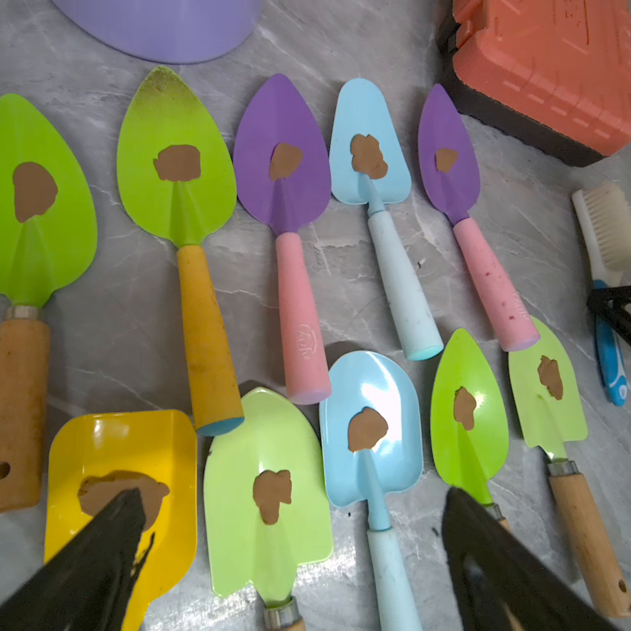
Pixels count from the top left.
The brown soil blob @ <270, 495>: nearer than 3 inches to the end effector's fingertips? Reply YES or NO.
NO
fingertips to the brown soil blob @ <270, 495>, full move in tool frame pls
0.4 inches to the left, 3.7 inches down, 3.0 inches forward
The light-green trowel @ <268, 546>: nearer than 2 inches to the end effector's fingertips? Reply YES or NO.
NO
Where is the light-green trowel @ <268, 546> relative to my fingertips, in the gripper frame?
0.5 inches to the left, 4.4 inches down, 2.3 inches forward
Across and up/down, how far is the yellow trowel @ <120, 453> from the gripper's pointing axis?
3.4 inches to the left, 2.0 inches down
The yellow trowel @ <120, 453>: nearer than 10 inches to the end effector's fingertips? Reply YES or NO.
YES
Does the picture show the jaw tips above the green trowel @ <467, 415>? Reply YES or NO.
NO
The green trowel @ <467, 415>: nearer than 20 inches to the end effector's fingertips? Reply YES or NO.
YES
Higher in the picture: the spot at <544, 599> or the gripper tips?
the gripper tips
